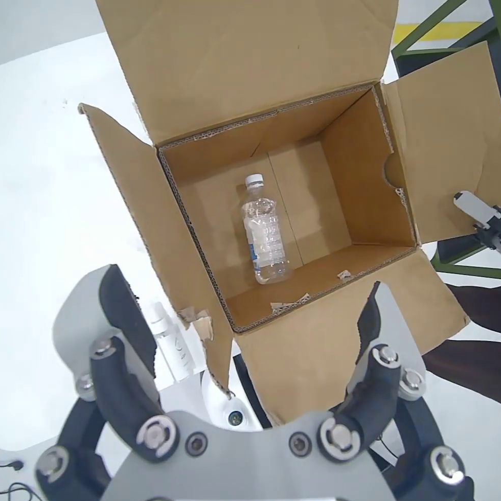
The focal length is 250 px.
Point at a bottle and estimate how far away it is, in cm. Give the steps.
Location: (264, 241)
Edge pixels: (251, 174), (274, 282)
Size in the image = sqrt((274 - 251)^2 + (282 - 174)^2) = 110 px
Real size ≈ 18.1 cm
Depth = focal length * real size / size in the image = 250 * 18.1 / 110 = 41.1 cm
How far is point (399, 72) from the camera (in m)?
0.672
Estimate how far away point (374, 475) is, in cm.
5.3
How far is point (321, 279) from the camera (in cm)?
37.8
